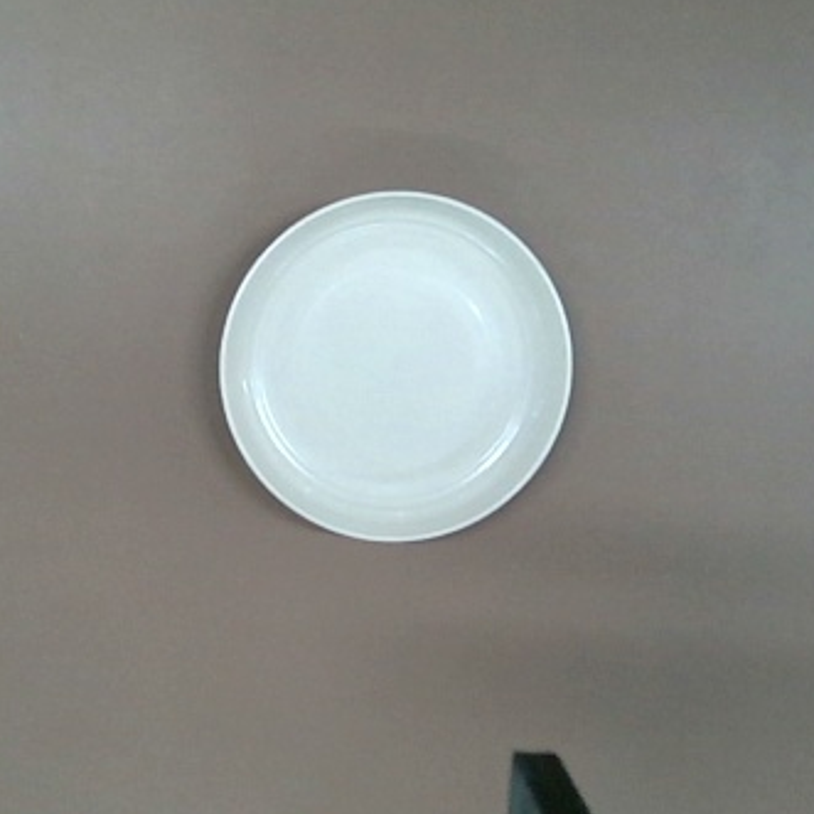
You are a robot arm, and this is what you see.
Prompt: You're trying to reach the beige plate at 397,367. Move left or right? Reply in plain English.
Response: To center on the beige plate at 397,367, the arm must translate right.

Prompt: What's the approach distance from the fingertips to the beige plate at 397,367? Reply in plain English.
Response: In the gripper's forward direction, the gap from the tips to the beige plate at 397,367 measures 40.1 centimeters.

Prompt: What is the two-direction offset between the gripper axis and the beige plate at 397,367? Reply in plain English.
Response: The sideways and vertical offset from the gripper's axis to the beige plate at 397,367 is 7.1 centimeters right and 4.8 centimeters up.

